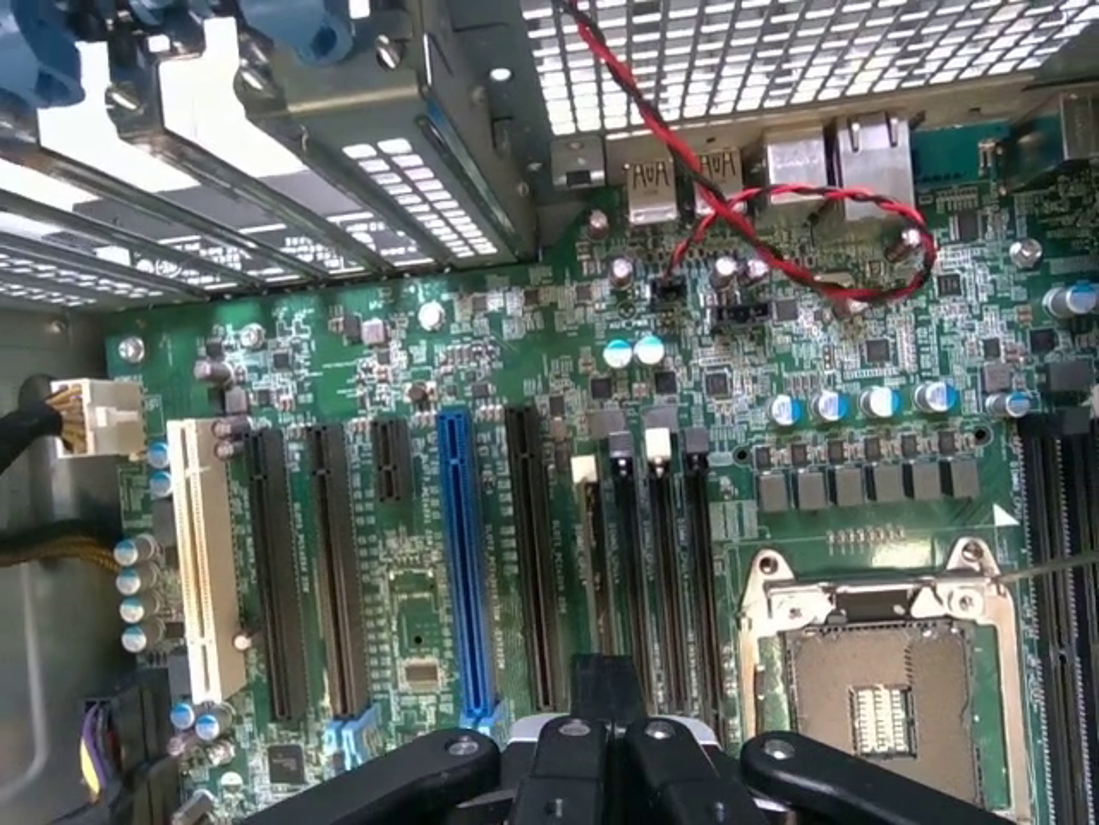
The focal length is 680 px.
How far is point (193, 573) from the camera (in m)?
0.201
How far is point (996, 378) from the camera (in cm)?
18.7
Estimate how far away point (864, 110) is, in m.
0.162
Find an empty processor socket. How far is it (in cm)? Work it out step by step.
Location: (883, 688)
Endpoints: (794, 719), (970, 711)
Apparent size = √((970 - 794)² + (719 - 711)²) = 176 px
Physical size ≈ 4.9 cm
Depth = focal length × physical size / apparent size = 680 × 4.9 / 176 = 18.9 cm
